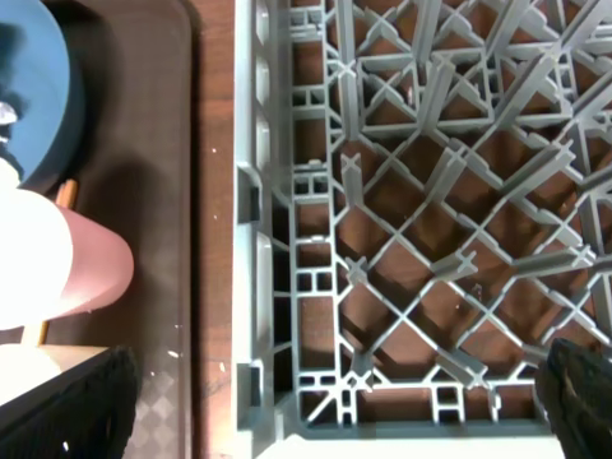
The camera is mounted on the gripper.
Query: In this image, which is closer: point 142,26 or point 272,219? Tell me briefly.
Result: Looks like point 272,219.
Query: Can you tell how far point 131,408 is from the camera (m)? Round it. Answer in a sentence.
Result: Its depth is about 0.10 m.
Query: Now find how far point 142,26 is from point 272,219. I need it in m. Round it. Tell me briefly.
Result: Straight line: 0.22 m.
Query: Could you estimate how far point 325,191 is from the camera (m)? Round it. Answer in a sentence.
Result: I'd estimate 0.29 m.
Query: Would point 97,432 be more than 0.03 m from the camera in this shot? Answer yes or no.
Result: yes
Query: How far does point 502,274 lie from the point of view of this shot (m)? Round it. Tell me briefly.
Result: 0.28 m.
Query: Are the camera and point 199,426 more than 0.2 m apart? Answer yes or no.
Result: yes
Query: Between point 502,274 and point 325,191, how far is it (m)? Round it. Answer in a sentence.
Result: My estimate is 0.14 m.
